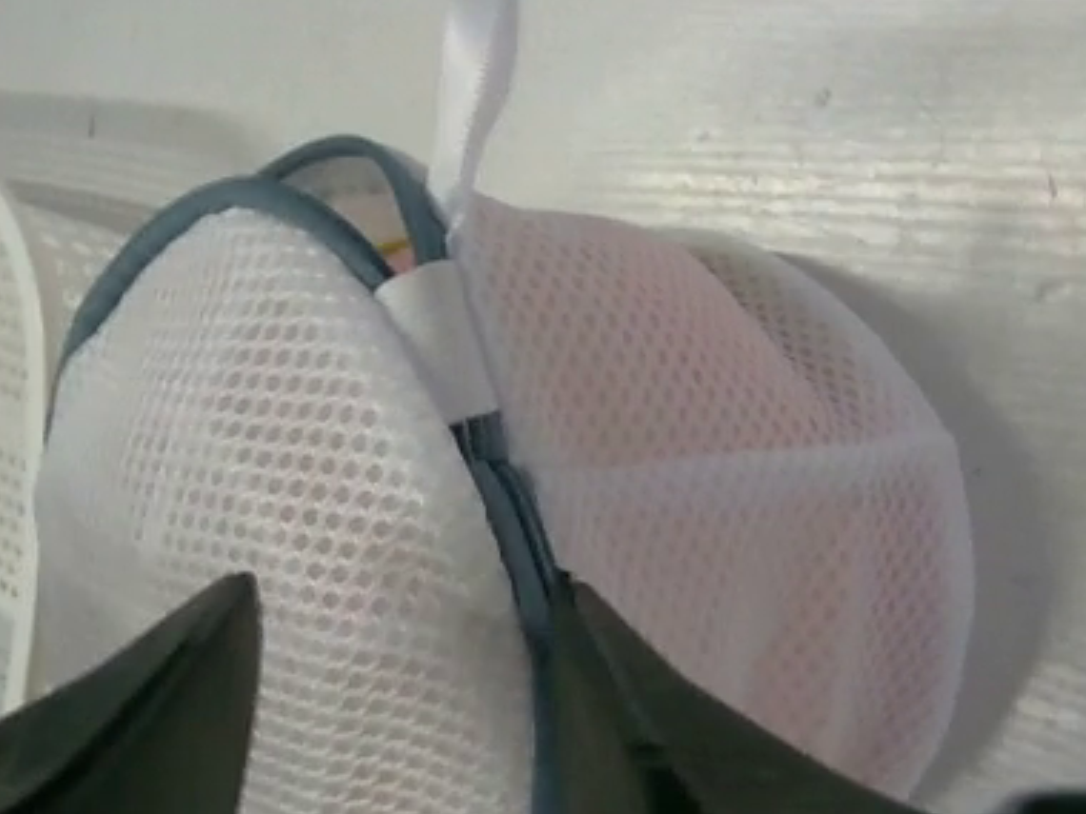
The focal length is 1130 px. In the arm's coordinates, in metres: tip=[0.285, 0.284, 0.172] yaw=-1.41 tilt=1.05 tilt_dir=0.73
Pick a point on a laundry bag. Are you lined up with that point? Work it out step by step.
Laundry bag: at (364, 384)
Where the gripper would land if lowered straight down: (451, 595)
Offset right in the picture ≈ -0.014 m
Offset up in the picture ≈ 0.030 m
Picture right, in the arm's axes = (cos(yaw), sin(yaw)) = (cos(-1.41), sin(-1.41)) = (0.160, -0.987)
Picture up, in the arm's axes = (-sin(yaw), cos(yaw)) = (0.987, 0.160)
Move = offset right * picture right + offset up * picture up = -0.014 * (0.160, -0.987) + 0.030 * (0.987, 0.160) = (0.027, 0.019) m
Goal = tip + move = (0.285, 0.284) + (0.027, 0.019) = (0.312, 0.303) m
Distance to move = sqrt(0.027^2 + 0.019^2) = 0.033 m
Lined up (within 0.02 m)? 0.033 >= 0.02, so no
